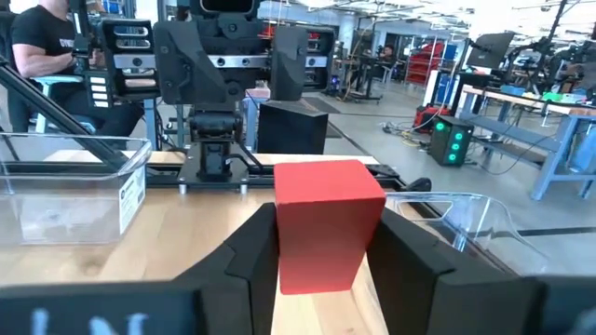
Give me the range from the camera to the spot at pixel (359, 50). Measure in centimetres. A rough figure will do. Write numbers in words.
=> Four hundred eighty-two centimetres
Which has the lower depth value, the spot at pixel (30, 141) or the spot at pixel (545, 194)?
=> The spot at pixel (30, 141)
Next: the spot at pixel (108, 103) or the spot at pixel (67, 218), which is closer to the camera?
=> The spot at pixel (67, 218)
